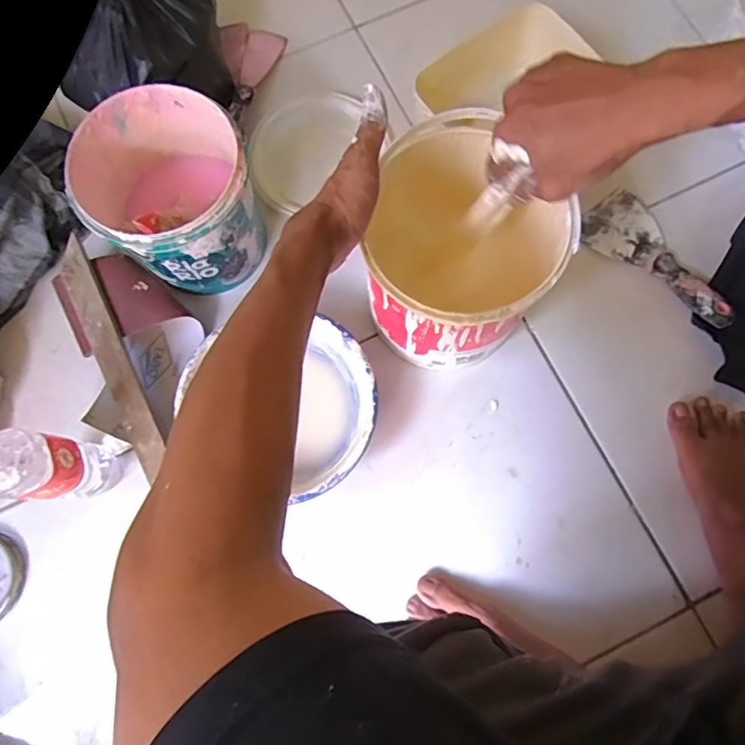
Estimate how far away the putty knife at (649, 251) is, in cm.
59.9
